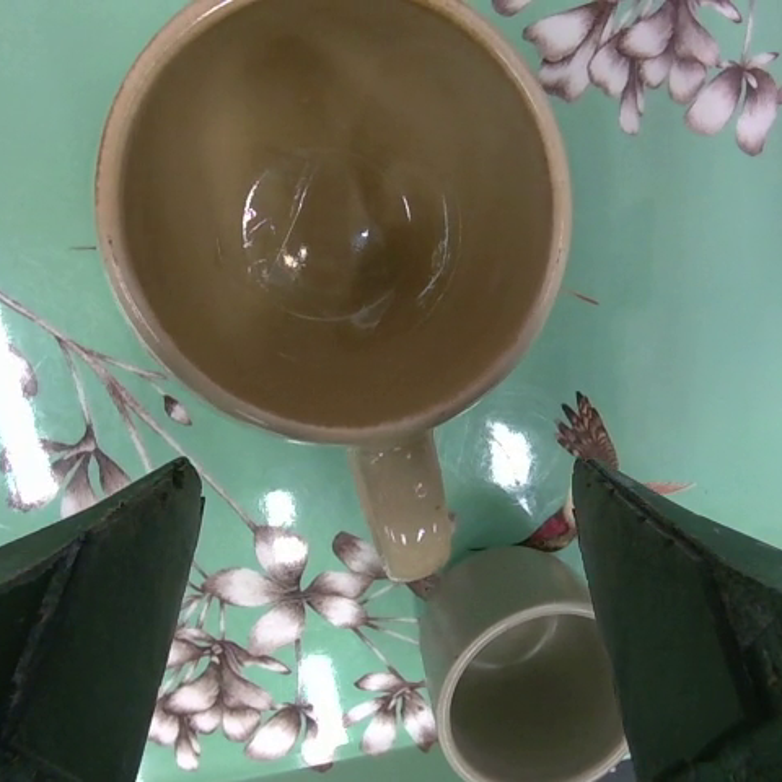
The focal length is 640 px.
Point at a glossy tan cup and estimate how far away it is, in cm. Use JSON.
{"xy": [334, 202], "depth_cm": 18.4}
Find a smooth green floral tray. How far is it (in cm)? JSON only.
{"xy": [716, 342], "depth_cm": 22.4}
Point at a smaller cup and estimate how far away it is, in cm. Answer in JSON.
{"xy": [515, 658], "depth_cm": 23.0}
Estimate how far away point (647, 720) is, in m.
0.105
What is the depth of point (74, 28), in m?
0.180
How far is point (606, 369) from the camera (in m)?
0.221
